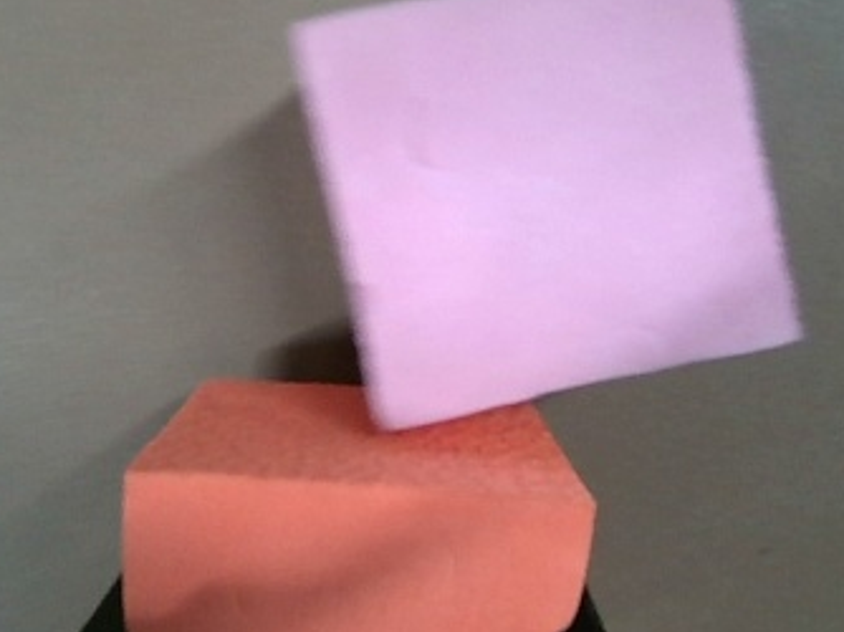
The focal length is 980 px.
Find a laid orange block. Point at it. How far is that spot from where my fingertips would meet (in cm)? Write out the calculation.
Where the fingertips would meet: at (355, 624), depth ≈ 16.4 cm
Laid orange block: at (349, 595), depth ≈ 12.5 cm
Ahead = object depth − fingertip depth = 12.5 − 16.4 = -3.9 cm
Right of the fingertips ≈ 0.2 cm
Down from the fingertips ≈ -1.8 cm
Distance = √(ahead² + right² + down²) = √((-3.9)² + 0.2² + (-1.8)²) = 4.3 cm
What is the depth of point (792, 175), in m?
0.202
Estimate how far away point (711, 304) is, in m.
0.142
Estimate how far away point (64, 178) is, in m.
0.192
